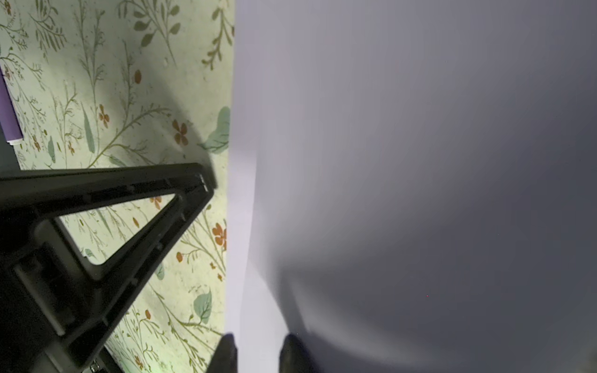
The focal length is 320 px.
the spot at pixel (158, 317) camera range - 23cm
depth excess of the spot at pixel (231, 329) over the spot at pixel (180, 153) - 2cm
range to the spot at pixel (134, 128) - 17cm
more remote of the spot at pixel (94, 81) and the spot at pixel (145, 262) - The spot at pixel (94, 81)
